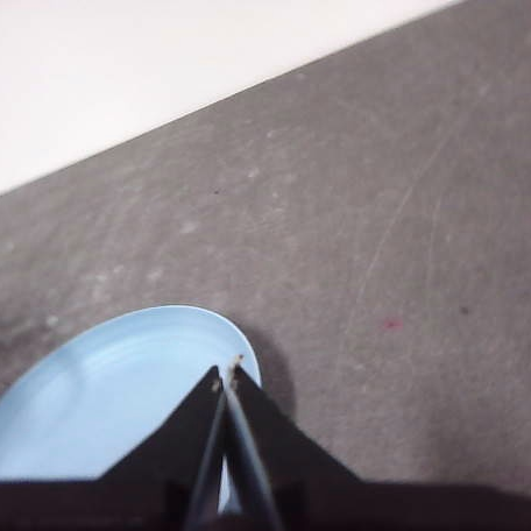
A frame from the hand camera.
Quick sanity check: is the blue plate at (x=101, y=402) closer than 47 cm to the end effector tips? yep
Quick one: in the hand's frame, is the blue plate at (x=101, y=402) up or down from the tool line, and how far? 12.4 cm down
